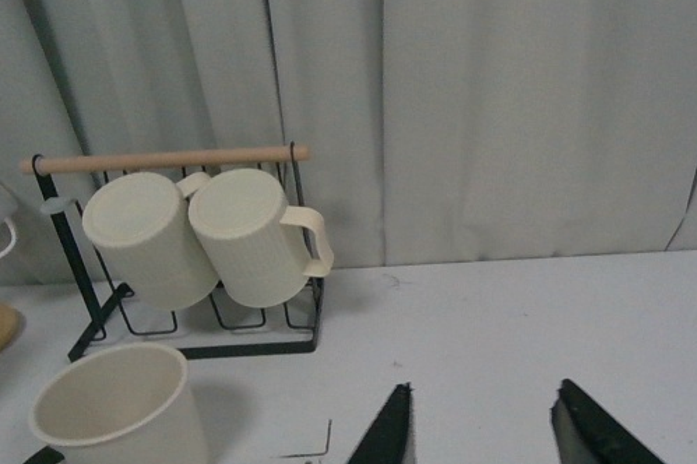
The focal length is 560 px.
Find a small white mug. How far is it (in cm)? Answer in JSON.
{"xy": [136, 222], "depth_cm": 40.6}
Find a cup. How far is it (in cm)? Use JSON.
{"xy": [120, 446], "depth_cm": 31.6}
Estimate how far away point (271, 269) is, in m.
0.444
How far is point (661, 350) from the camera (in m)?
0.505
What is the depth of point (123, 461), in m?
0.323
